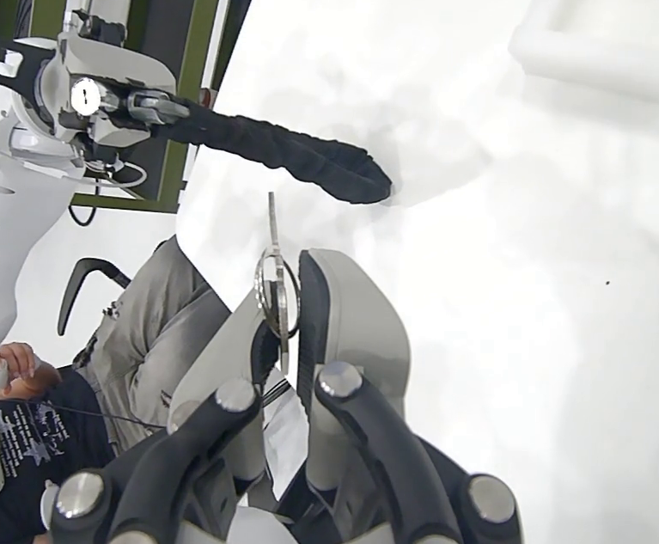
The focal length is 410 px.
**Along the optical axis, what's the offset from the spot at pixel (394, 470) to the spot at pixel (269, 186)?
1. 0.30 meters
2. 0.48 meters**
2.

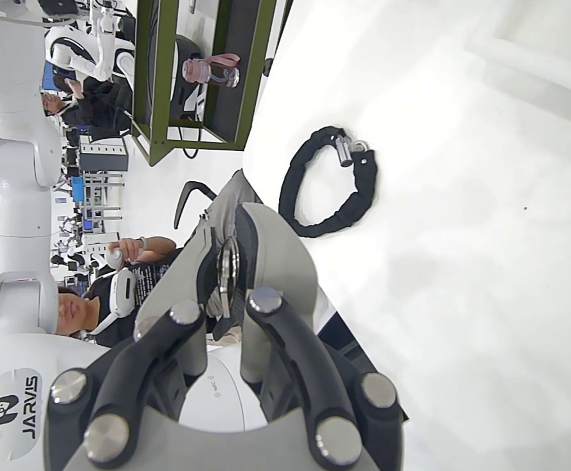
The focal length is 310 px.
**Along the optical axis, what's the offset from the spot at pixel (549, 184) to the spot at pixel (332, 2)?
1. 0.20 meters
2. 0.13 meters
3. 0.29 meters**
1.

